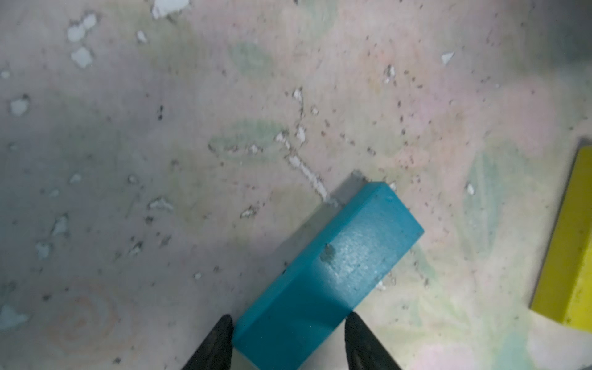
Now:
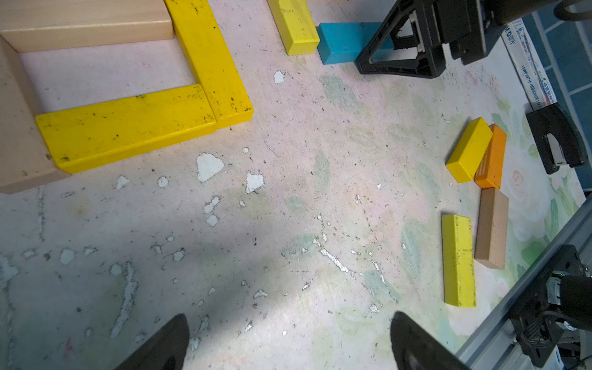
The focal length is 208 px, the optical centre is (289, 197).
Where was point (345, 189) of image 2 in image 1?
[364, 49]
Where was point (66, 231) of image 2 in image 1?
out of view
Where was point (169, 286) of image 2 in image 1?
[1, 154]
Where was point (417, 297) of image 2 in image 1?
[472, 284]
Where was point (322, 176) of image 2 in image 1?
[318, 13]
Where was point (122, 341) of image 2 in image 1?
out of view
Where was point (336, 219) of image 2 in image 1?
[332, 107]
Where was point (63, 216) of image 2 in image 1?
out of view
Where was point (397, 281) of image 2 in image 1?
[437, 248]
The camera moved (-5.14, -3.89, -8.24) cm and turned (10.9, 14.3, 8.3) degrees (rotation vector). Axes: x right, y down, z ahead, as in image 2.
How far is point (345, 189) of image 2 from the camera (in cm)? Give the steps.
Same point in image 1: (364, 49)
Lens distortion: small, but non-square pixels can throw off triangulation
Depth by eye ≈ 19.2 cm
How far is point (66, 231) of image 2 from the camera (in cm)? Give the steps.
Same point in image 1: out of view, so can't triangulate
Depth by eye ≈ 11.8 cm
